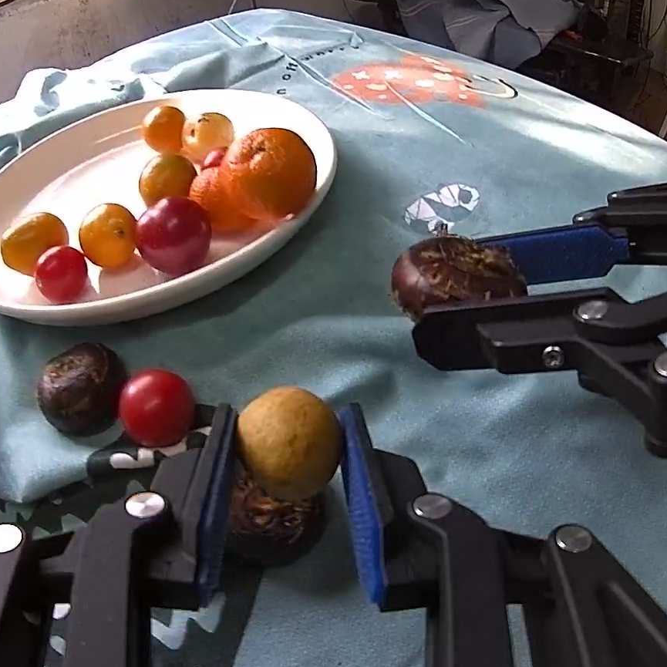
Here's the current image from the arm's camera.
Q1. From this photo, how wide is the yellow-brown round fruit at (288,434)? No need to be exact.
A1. 25 millimeters

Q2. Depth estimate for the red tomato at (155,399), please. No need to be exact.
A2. 172 millimeters

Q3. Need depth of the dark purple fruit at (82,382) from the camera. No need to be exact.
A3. 180 millimeters

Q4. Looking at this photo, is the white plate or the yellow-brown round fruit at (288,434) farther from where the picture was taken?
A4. the white plate

